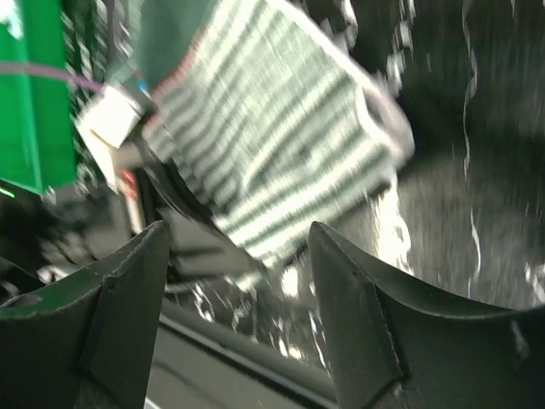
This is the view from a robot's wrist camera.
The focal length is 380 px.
Question: How far should the end effector advance along its axis to be level with the striped towel at <276, 129>?
A: 69 millimeters
B: 134 millimeters
Answer: B

Question: Which side of the fingers is the striped towel at <276, 129> on, and how far over?
A: 28 millimeters left
B: 28 millimeters right
Answer: B

